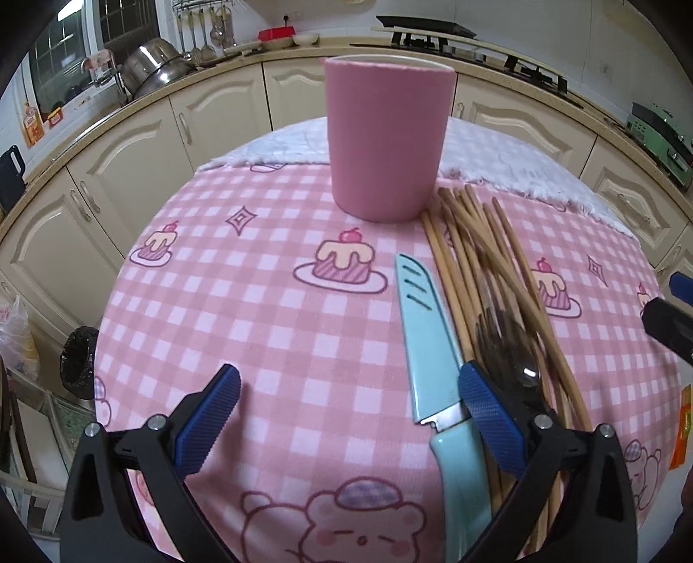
depth of the spot at pixel [261, 433]: 10 cm.
distant one of the spot at pixel [409, 165], the spot at pixel [498, 347]: The spot at pixel [409, 165].
depth to the spot at pixel [331, 160]: 17 cm.
the spot at pixel [355, 382] observed depth: 12 cm.
range to the spot at pixel [157, 98]: 55 cm.
the spot at pixel [356, 431] camera distance: 11 cm.
